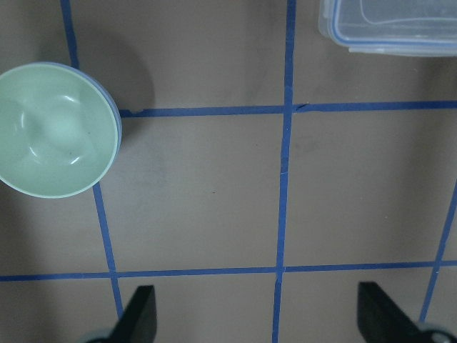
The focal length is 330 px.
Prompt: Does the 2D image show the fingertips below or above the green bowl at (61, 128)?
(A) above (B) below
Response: (B) below

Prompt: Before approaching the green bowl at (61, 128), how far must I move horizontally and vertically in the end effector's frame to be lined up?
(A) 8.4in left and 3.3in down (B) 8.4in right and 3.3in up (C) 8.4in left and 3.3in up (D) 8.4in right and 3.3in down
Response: (C) 8.4in left and 3.3in up

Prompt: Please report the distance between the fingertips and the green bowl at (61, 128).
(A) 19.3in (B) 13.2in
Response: (B) 13.2in

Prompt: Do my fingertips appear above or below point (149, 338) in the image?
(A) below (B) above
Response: (B) above

